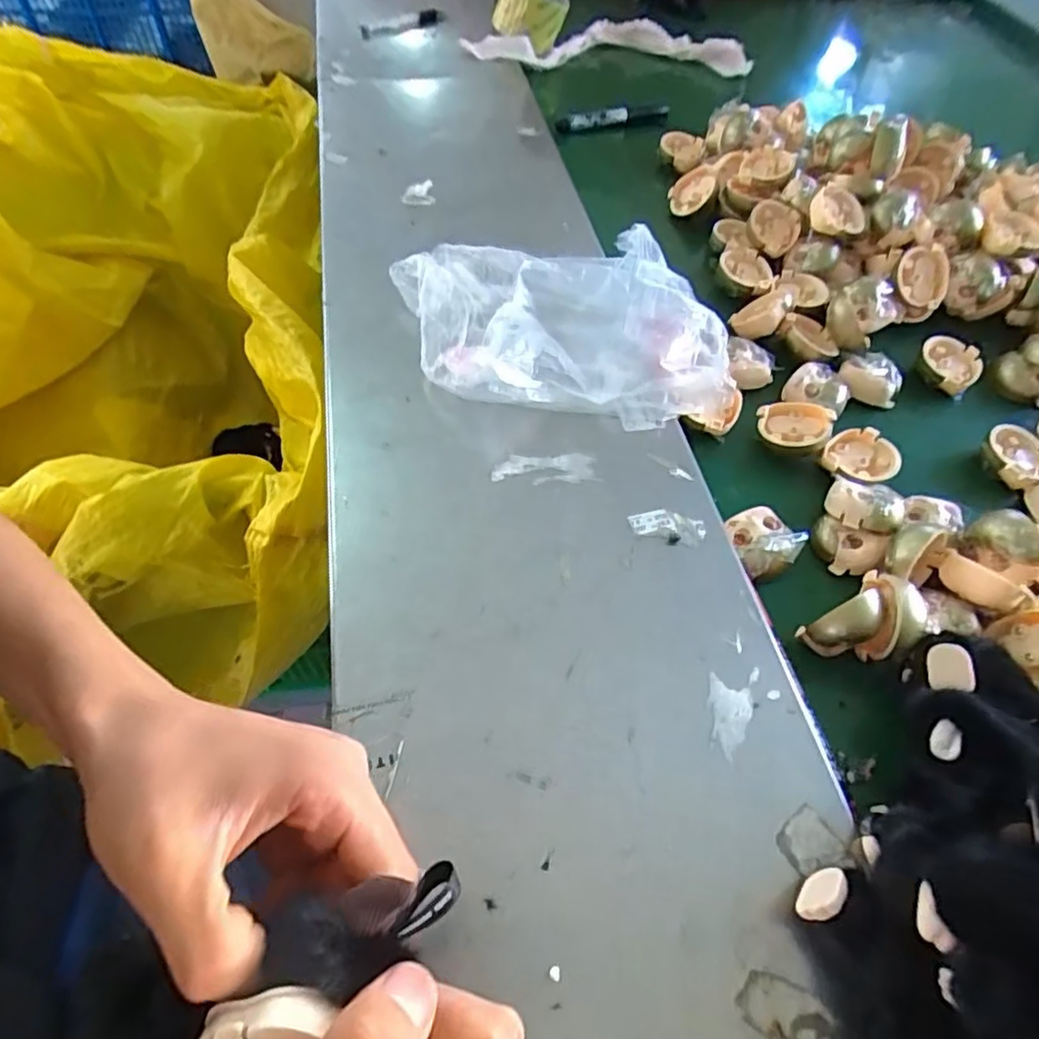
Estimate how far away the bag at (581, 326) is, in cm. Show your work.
Opposite edges: (419, 354), (724, 324)
Real size ≈ 22.3 cm
Size in pixels = √((724 − 419)² + (354 − 324)²) = 306 px
Focal length ≈ 640 px
Distance = focal length × real size ÷ size in pixels = 640 × 22.3 ÷ 306 = 46.6 cm
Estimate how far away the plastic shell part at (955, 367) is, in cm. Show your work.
Opposite edges: (921, 347), (980, 377)
Real size ≈ 5.5 cm
Size in pixels = √((980 − 921)² + (377 − 347)²) = 66 px
Distance = focal length × real size ÷ size in pixels = 640 × 5.5 ÷ 66 = 53.3 cm
